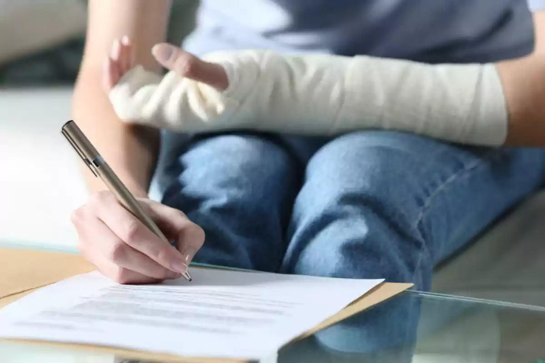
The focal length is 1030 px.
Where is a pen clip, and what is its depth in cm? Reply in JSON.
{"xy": [79, 152], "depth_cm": 67.1}
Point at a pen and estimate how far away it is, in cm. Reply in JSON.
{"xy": [109, 177], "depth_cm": 67.7}
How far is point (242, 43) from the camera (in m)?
0.953
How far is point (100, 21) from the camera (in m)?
0.946
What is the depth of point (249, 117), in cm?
82.3
